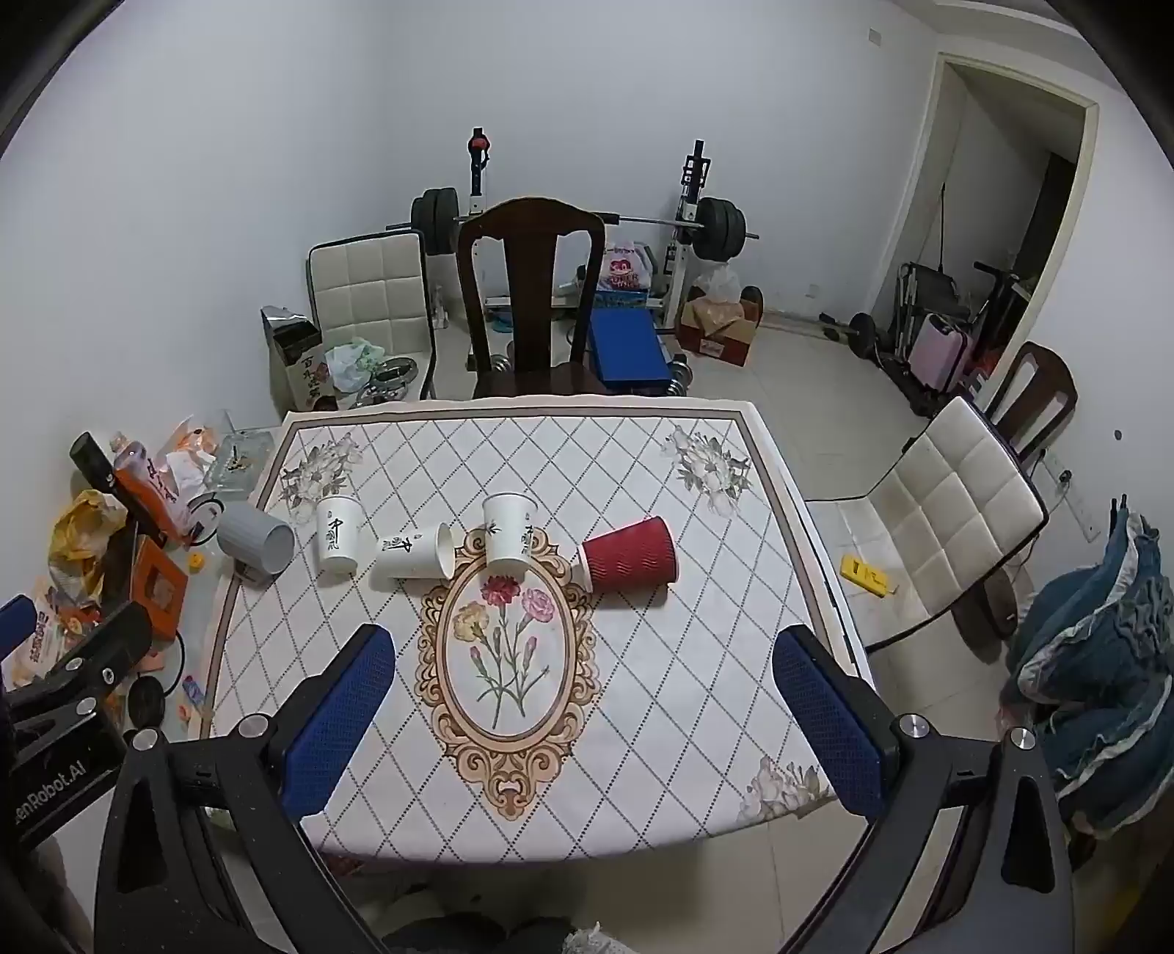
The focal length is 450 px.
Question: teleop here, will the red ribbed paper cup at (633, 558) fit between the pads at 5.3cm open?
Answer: no

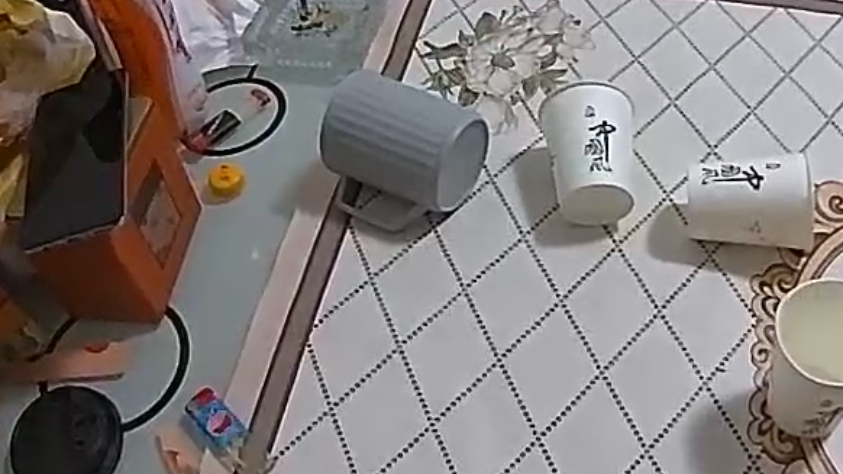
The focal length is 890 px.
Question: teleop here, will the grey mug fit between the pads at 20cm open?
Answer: yes

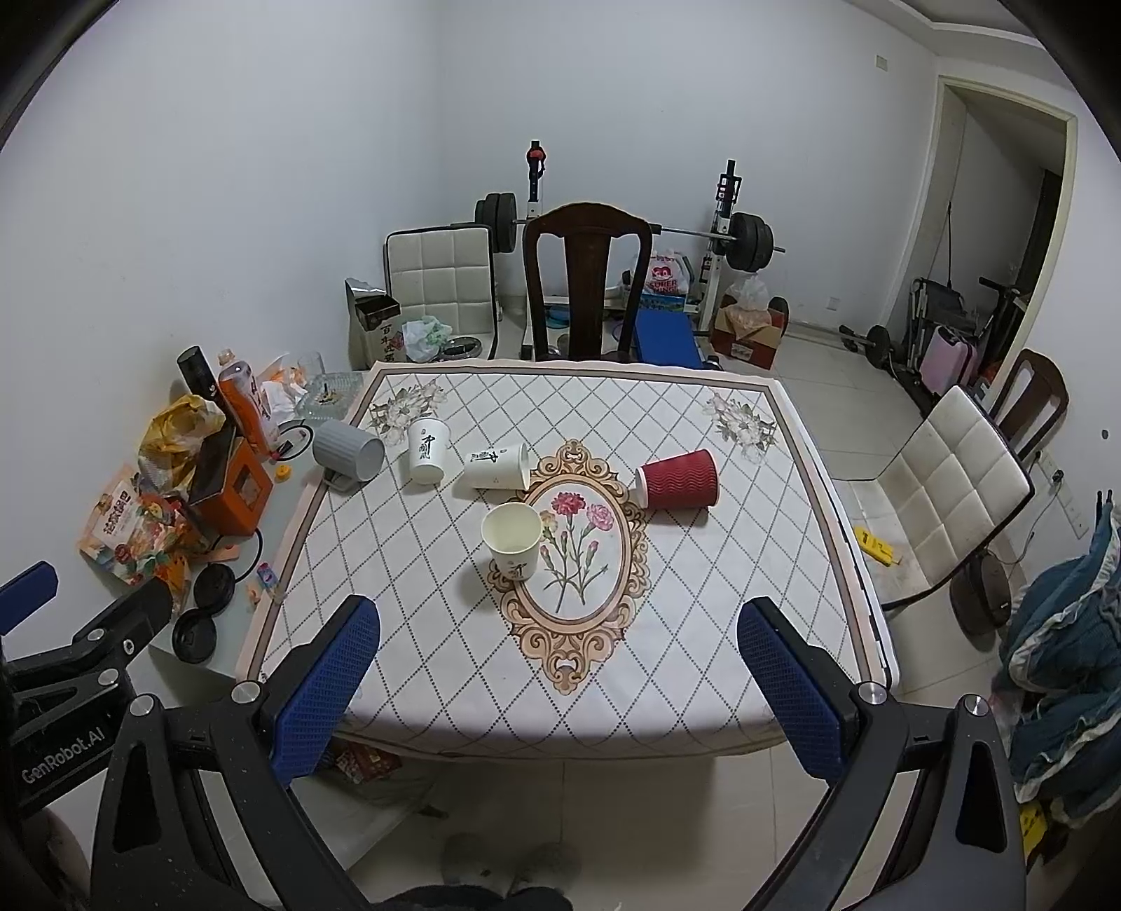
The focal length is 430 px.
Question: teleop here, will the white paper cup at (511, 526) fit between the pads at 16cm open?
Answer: yes

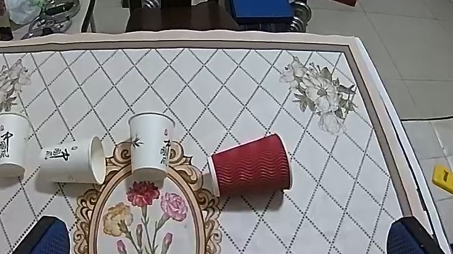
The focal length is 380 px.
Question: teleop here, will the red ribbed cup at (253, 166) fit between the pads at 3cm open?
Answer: no

